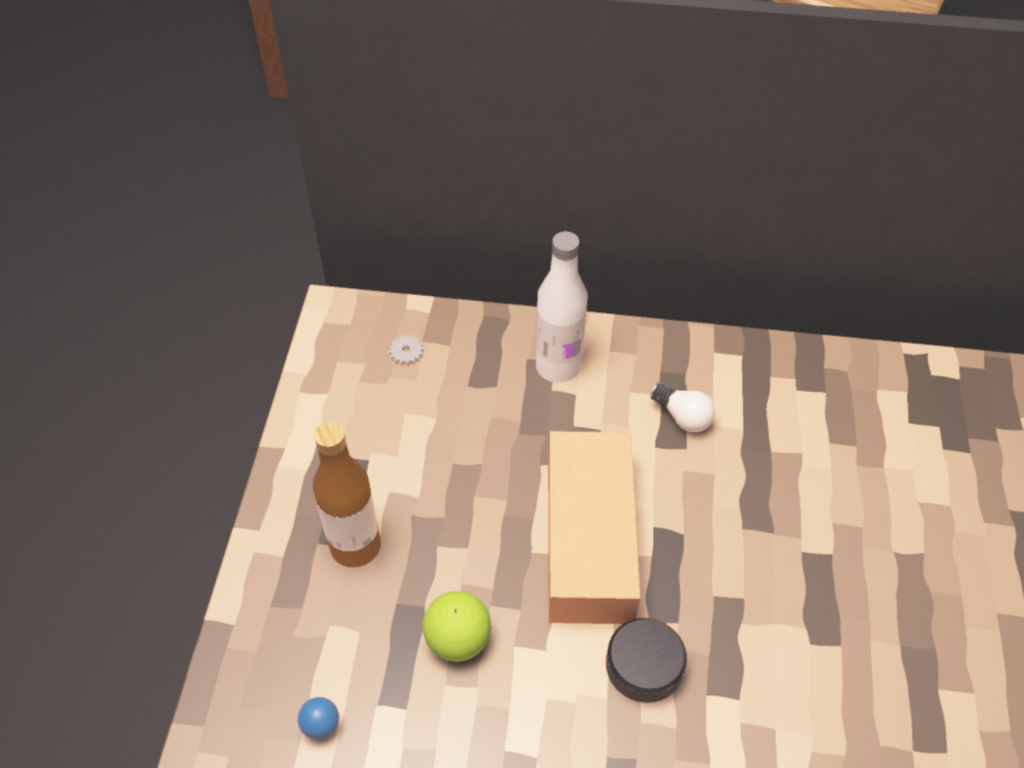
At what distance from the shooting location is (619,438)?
1.29m

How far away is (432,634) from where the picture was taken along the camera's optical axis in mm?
1156

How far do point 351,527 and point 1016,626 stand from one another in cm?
74.6

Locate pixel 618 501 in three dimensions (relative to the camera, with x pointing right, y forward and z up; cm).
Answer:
(12.0, 123.8, -13.3)

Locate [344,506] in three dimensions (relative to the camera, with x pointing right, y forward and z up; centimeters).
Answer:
(-17.6, 115.2, -12.9)

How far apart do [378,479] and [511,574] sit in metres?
0.21

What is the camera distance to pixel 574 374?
142.0cm

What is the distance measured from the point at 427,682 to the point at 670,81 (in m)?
0.74

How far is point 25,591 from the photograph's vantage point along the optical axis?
6.499 feet

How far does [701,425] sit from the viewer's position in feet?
4.41

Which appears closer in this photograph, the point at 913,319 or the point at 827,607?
the point at 827,607

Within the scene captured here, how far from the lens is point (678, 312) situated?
63.09 inches

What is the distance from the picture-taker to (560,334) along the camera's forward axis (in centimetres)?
134.2

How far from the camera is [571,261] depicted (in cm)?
126.3

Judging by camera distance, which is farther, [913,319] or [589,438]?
[913,319]

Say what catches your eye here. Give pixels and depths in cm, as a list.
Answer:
- gear [406, 345]: 144.6 cm
- bottle [344, 500]: 114.8 cm

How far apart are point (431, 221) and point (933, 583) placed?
791 mm

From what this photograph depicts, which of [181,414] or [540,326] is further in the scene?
[181,414]
